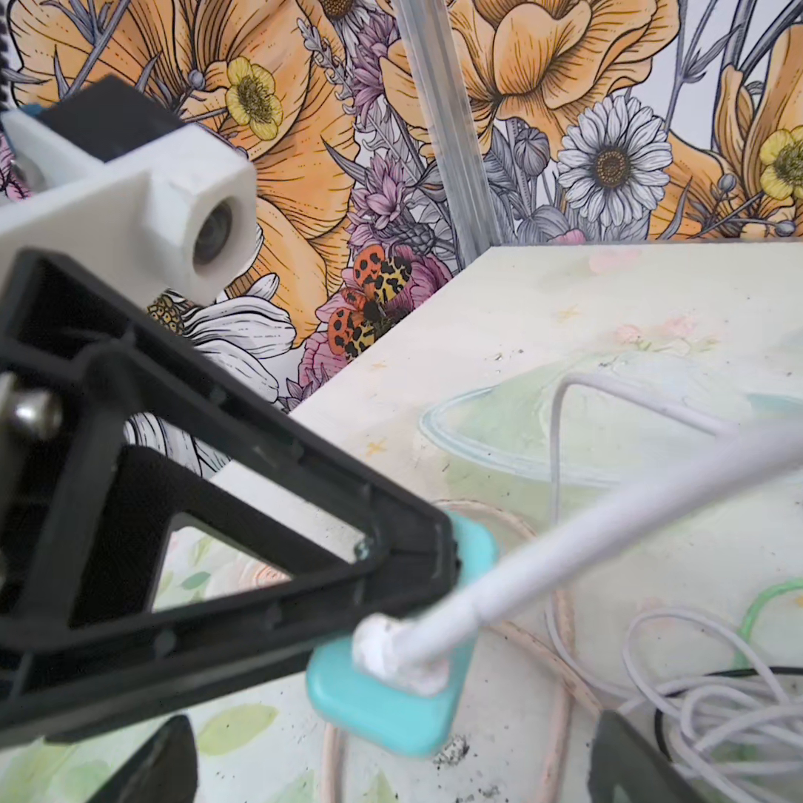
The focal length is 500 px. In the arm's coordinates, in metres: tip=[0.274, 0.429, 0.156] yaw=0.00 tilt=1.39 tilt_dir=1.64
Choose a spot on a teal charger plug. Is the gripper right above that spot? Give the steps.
Teal charger plug: pixel (404, 721)
Going straight down, the gripper lands at: (387, 741)
Offset right in the picture: about 0.010 m
Offset up in the picture: about -0.006 m, ignoring height (the point only appears above the landing spot because of the viewpoint)
Picture right, in the arm's axes = (cos(yaw), sin(yaw)) = (cos(0.00), sin(0.00)) = (1.000, 0.000)
Picture up, in the arm's axes = (-sin(yaw), cos(yaw)) = (0.000, 1.000)
Move = offset right * picture right + offset up * picture up = 0.010 * (1.000, 0.000) + (-0.006) * (0.000, 1.000) = (0.010, -0.006) m
New position = tip + move = (0.274, 0.429) + (0.010, -0.006) = (0.284, 0.423) m
Length of the move = sqrt(0.010^2 + (-0.006)^2) = 0.012 m
Lined up (within 0.02 m)? 0.012 < 0.02, so yes
